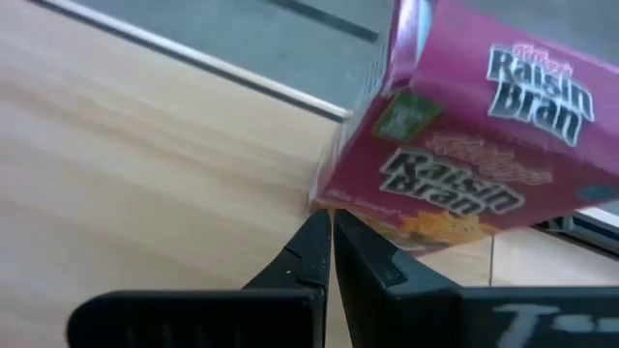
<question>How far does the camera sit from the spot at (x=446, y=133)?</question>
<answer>roughly 8.5 cm</answer>
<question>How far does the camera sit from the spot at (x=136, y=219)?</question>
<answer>roughly 16.6 cm</answer>
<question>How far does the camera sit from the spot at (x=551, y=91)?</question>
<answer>roughly 7.8 cm</answer>
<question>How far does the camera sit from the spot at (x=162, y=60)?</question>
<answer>roughly 20.6 cm</answer>
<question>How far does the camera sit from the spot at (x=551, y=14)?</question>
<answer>roughly 176.5 cm</answer>
